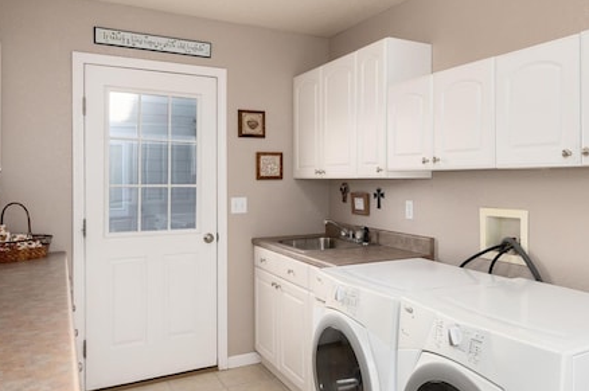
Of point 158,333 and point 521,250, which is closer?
point 521,250

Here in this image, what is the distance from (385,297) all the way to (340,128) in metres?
1.53

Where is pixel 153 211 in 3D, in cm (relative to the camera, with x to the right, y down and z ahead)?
(-94, 11, 343)

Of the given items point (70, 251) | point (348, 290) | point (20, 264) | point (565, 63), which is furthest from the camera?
point (70, 251)

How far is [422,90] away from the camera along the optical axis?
245 centimetres

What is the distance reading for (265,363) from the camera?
11.7 ft

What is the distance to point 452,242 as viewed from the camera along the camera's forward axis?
266 centimetres

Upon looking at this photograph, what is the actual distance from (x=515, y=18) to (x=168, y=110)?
230cm

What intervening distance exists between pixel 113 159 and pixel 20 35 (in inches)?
34.6

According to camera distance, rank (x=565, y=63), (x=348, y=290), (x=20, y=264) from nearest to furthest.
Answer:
1. (x=565, y=63)
2. (x=348, y=290)
3. (x=20, y=264)

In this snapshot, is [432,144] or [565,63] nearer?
[565,63]

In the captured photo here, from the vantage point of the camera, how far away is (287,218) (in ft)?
12.5

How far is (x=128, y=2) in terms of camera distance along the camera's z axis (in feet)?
10.6

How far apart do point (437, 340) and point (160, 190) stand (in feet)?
7.83

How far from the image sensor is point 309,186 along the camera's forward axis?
12.8 ft

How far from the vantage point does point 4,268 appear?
2.55 metres

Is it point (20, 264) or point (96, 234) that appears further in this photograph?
point (96, 234)

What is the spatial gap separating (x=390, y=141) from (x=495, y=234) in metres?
0.77

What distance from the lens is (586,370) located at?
1196 mm

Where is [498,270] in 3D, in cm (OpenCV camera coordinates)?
(103, 38, 235)

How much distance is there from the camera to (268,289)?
11.1ft

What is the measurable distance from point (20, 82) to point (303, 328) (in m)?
2.22

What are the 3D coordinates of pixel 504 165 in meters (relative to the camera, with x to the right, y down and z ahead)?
(0.90, -0.13, 1.98)
